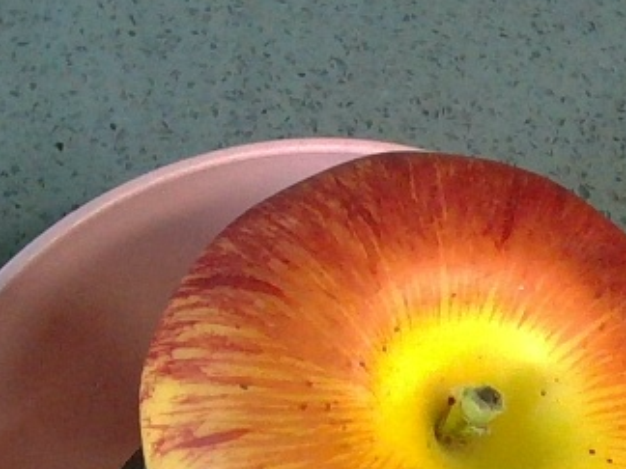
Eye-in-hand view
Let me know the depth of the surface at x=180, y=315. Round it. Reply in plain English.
The camera sees the surface at x=180, y=315 at a depth of 8 cm.

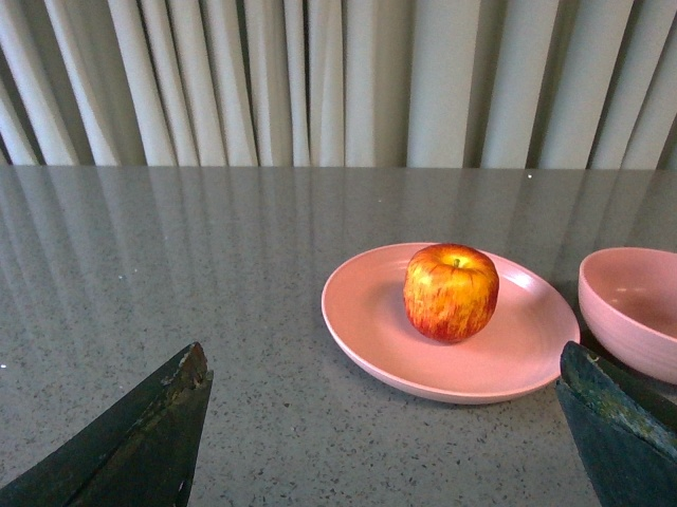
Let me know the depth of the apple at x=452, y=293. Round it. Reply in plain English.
The camera sees the apple at x=452, y=293 at a depth of 29 cm.

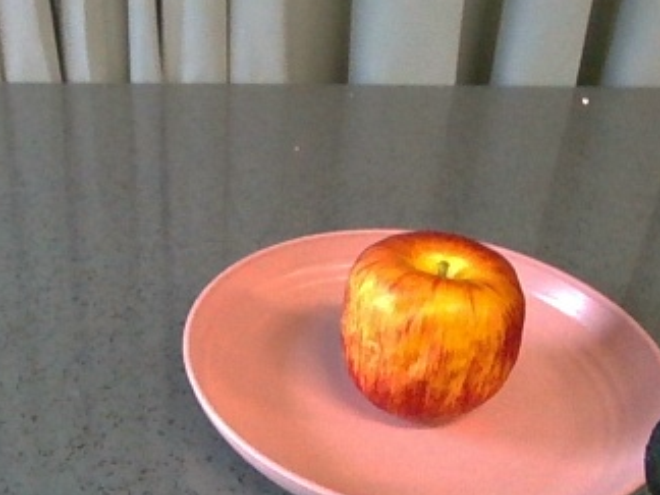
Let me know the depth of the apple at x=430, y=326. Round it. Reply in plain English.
The camera sees the apple at x=430, y=326 at a depth of 30 cm.

